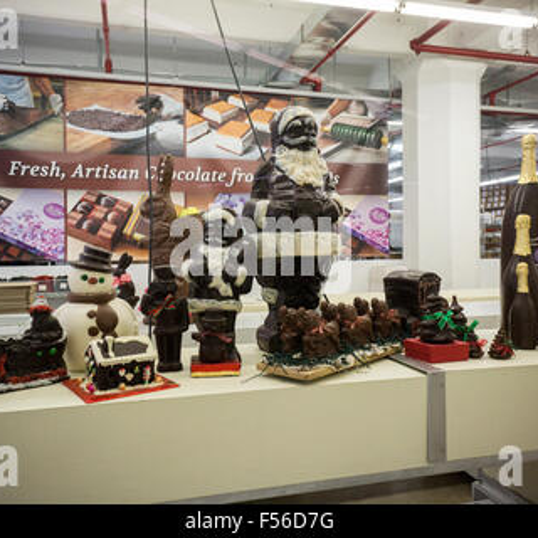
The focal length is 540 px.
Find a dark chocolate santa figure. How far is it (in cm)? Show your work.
Position in the image: (293, 221)
Opposite edges: (278, 350), (300, 106)
Size in the image = √((300 − 278)² + (350 − 106)²) = 245 px
Actual size ≈ 88.9 cm
Depth = focal length × actual size / size in the image = 540 × 88.9 / 245 = 195.9 cm
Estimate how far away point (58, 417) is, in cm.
150.5
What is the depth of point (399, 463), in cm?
175.2
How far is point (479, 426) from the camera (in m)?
1.82
